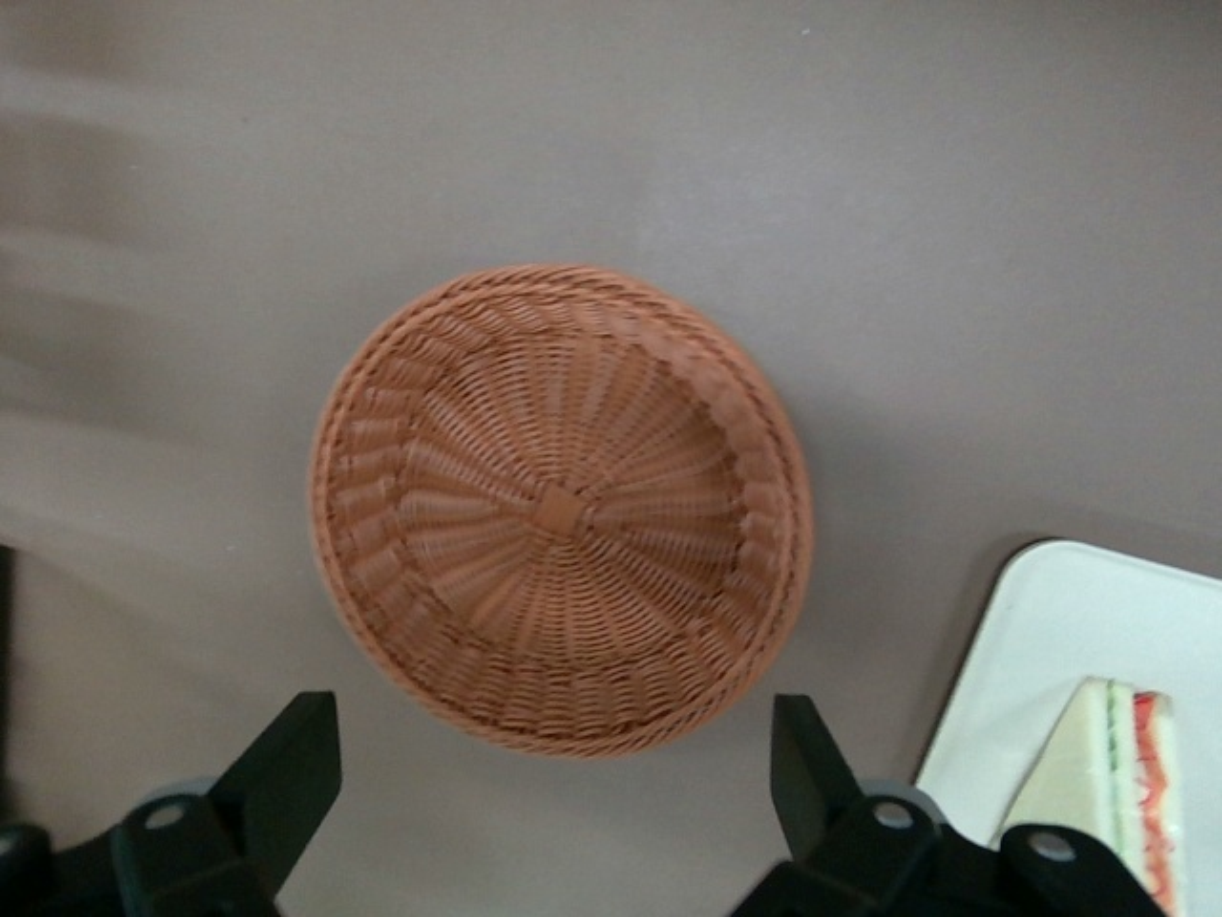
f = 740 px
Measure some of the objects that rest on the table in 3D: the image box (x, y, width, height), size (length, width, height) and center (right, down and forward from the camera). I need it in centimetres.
1. brown wicker basket: [311, 266, 502, 491], [28.1, 28.0, 5.9], [-3.1, 3.4, 44.5] cm

